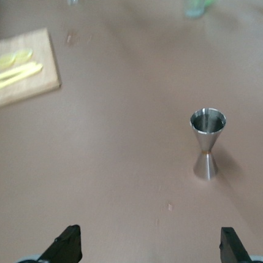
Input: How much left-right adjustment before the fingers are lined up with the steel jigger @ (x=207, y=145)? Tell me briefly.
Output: Approximately 0.068 meters to the right.
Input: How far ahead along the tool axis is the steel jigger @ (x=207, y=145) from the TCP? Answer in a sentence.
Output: I'd say 0.181 meters.
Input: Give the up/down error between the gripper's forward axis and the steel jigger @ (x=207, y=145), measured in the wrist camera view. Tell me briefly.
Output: Approximately 0.040 meters up.
